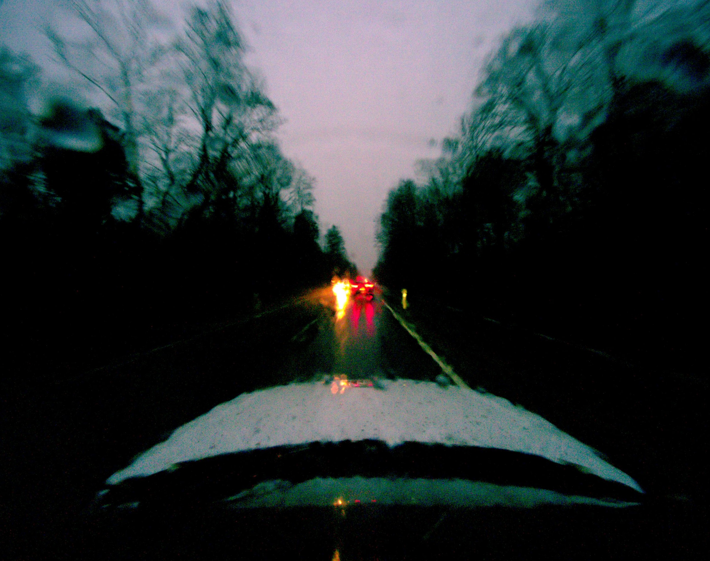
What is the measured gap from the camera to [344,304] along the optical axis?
820 inches

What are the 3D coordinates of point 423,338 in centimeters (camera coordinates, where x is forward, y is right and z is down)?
(672, 161, 149)

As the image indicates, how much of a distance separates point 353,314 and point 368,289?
7.39 feet

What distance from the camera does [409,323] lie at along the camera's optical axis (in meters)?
8.64

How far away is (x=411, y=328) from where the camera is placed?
8332mm

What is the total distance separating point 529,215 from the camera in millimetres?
15149

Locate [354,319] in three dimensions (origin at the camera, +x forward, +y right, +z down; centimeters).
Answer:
(2079, -39, 311)

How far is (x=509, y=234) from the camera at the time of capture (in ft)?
53.5

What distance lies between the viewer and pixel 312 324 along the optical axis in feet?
31.5

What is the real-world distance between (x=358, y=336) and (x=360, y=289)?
1376 centimetres

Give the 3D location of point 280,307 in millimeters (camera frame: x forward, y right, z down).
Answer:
(17237, -5127, 1849)

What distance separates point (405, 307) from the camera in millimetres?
14995

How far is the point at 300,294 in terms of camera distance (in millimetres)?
41365

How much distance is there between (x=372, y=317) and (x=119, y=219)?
63.1 ft

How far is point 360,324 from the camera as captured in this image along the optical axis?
20855mm
